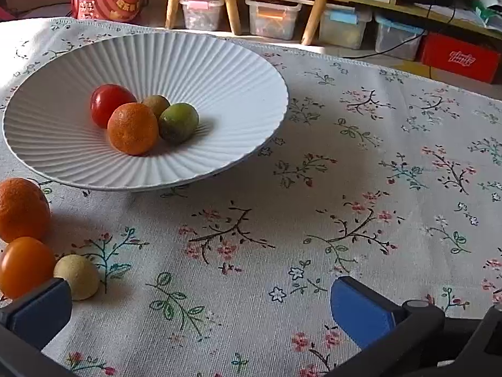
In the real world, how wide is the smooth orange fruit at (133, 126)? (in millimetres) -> 36mm
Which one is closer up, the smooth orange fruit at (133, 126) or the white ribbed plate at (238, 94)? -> the smooth orange fruit
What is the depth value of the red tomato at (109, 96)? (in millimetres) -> 292mm
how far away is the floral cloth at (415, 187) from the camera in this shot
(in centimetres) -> 27cm
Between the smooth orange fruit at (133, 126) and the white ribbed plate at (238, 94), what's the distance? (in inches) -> 4in
